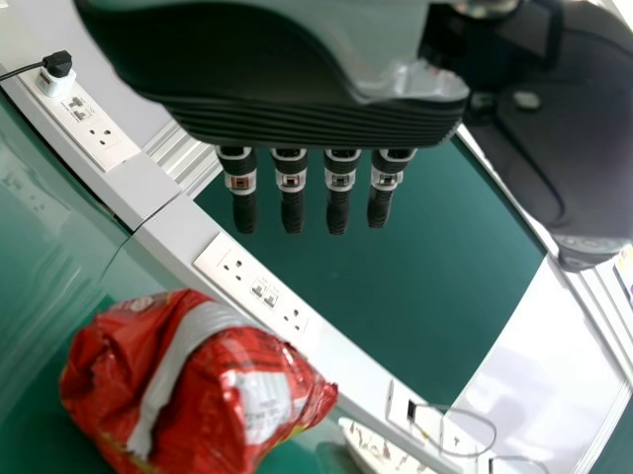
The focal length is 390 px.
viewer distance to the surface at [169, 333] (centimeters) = 11
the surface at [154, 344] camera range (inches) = 4
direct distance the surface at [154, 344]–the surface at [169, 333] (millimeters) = 6
